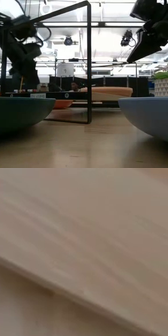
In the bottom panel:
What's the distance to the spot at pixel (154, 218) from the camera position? 21.3 cm
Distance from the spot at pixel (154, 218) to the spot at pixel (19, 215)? 7.2 cm
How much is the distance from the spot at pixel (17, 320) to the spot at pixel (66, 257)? 5.2 cm
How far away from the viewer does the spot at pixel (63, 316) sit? 22.7 cm
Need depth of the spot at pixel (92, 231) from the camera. 20.4 cm
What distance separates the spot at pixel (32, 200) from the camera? 20.7 cm
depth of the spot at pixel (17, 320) 22.3 cm
